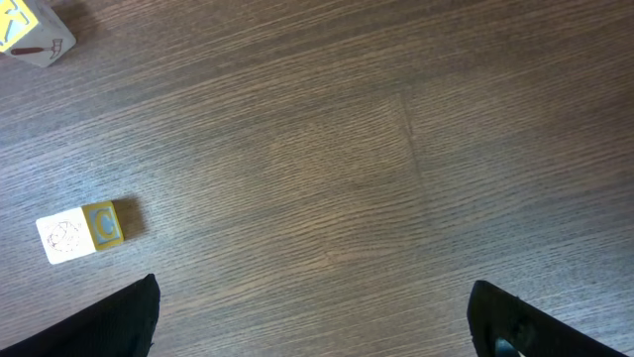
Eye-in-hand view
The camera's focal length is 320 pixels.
Looking at the picture, what's the actual width of the cube seen at <80, 231>?
(A) 0.028 m (B) 0.017 m
(A)
how far away is the cube seen at <80, 231> from the camera in this shot
(A) 0.280 m (B) 0.134 m (C) 0.194 m (D) 0.404 m
(C)
